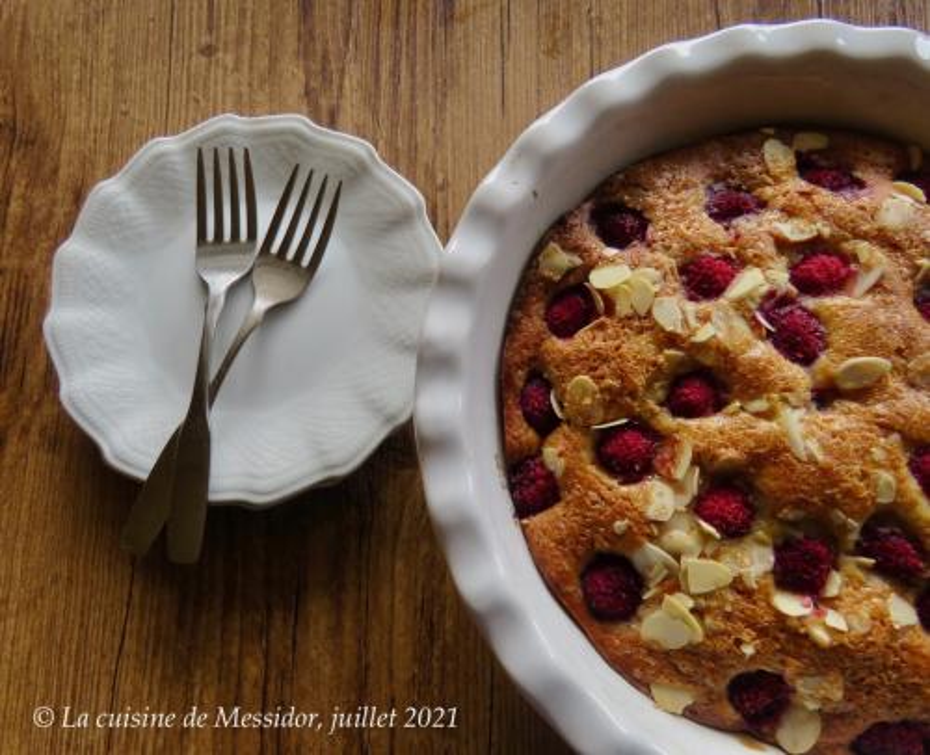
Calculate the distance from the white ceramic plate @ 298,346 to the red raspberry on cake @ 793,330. I get 231 millimetres.
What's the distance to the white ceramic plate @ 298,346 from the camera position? Around 732 millimetres.
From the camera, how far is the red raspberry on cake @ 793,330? It's roughly 621 millimetres from the lens.
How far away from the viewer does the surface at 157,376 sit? The surface at 157,376 sits about 733 millimetres away.
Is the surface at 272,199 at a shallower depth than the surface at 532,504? No
